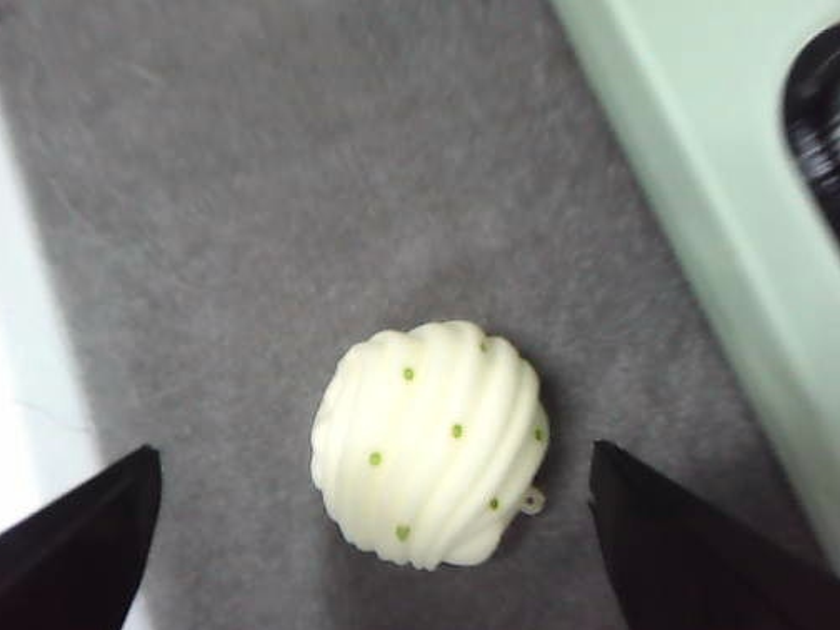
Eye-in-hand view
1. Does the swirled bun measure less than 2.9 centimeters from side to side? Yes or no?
no
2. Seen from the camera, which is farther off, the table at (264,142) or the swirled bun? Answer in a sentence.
Of the table and the swirled bun, the camera is farther from the table.
